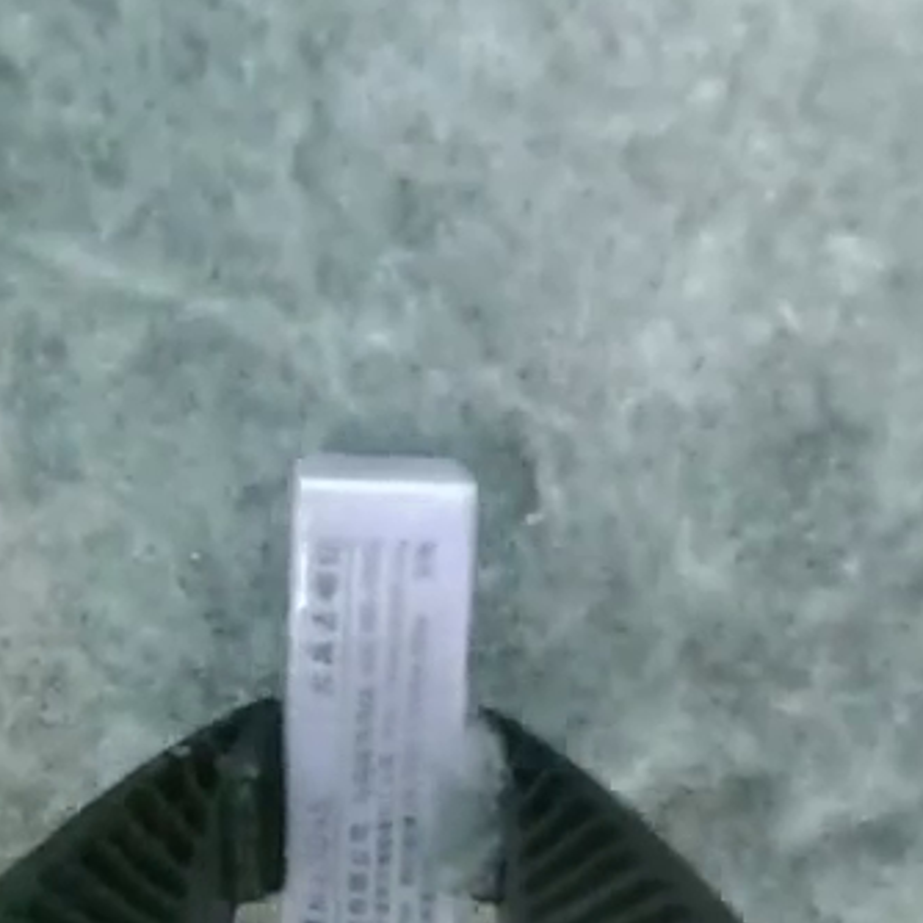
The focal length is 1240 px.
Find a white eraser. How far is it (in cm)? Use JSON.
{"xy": [385, 548], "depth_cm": 10.7}
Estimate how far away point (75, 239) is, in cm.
11.2
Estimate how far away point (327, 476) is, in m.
0.108
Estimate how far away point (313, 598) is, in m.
0.108
